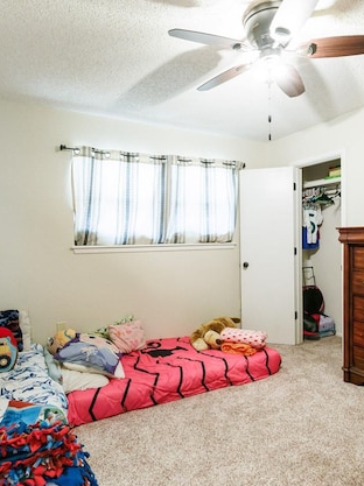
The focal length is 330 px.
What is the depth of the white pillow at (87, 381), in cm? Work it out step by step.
Edge pixels: (61, 383), (108, 378)
Real span: about 35.3 cm
Span in pixels = sqrt((108 - 61)^2 + (383 - 378)^2) = 47 px
Depth = focal length * real span / span in pixels = 330 * 35.3 / 47 = 247.9 cm
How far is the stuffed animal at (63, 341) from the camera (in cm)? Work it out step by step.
Edge pixels: (47, 350), (73, 329)
Real span: about 28.7 cm
Span in pixels = sqrt((73 - 47)^2 + (350 - 329)^2) = 33 px
Depth = focal length * real span / span in pixels = 330 * 28.7 / 33 = 287.0 cm
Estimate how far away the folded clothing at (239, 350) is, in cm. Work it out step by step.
Edge pixels: (220, 345), (257, 352)
Real span: about 35.3 cm
Span in pixels = sqrt((257 - 220)^2 + (352 - 345)^2) = 38 px
Depth = focal length * real span / span in pixels = 330 * 35.3 / 38 = 306.6 cm
